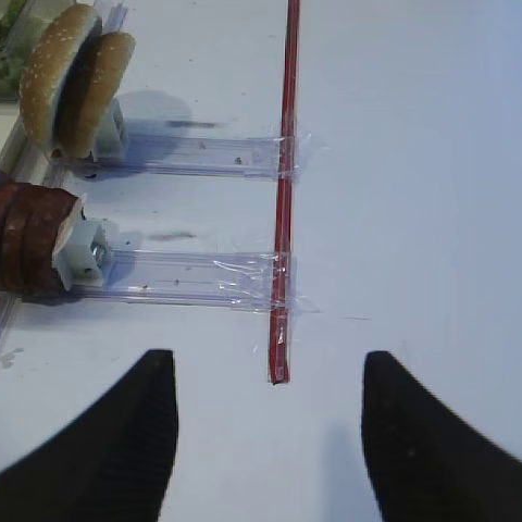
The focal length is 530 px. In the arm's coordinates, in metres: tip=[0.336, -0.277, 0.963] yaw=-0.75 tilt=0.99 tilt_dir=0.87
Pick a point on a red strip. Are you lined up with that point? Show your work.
Red strip: at (284, 195)
Going straight down, the gripper lands at: (290, 515)
Error right in the picture: about -0.001 m
Error up in the picture: about 0.205 m
Picture right, in the arm's axes = (cos(yaw), sin(yaw)) = (cos(-0.75), sin(-0.75)) = (0.732, -0.682)
Picture up, in the arm's axes = (-sin(yaw), cos(yaw)) = (0.682, 0.732)
Move = error right * picture right + error up * picture up = -0.001 * (0.732, -0.682) + 0.205 * (0.682, 0.732) = (0.139, 0.151) m
Target = tip + move = (0.336, -0.277) + (0.139, 0.151) = (0.475, -0.126) m
Length of the move = sqrt(0.139^2 + 0.151^2) = 0.205 m
Lined up (within 0.02 m)? 0.205 >= 0.02, so no
